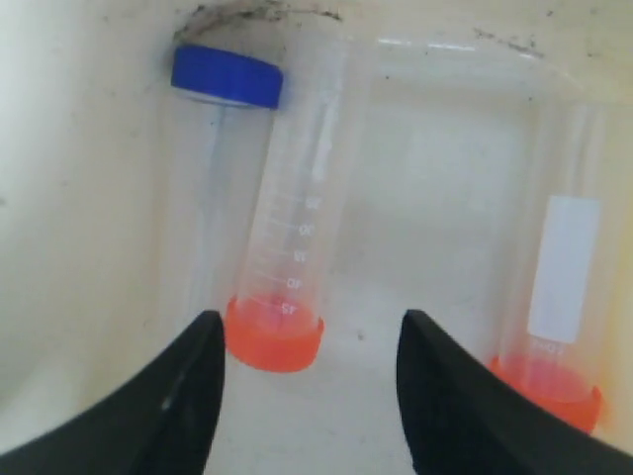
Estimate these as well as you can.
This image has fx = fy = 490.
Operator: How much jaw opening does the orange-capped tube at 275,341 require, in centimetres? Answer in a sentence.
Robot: A gripper closing on the orange-capped tube at 275,341 needs an opening of about 3 centimetres.
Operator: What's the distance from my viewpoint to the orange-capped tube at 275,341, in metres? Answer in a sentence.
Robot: The range from the camera to the orange-capped tube at 275,341 is 0.16 metres.
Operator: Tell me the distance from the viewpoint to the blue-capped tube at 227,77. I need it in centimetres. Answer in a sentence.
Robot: In this image, the depth of the blue-capped tube at 227,77 is roughly 14 centimetres.
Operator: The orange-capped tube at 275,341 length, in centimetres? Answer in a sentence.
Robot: End to end, the orange-capped tube at 275,341 spans about 11 centimetres.
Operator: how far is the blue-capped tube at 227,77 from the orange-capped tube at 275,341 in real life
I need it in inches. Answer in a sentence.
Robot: The straight-line distance between the orange-capped tube at 275,341 and the blue-capped tube at 227,77 is 3 inches.
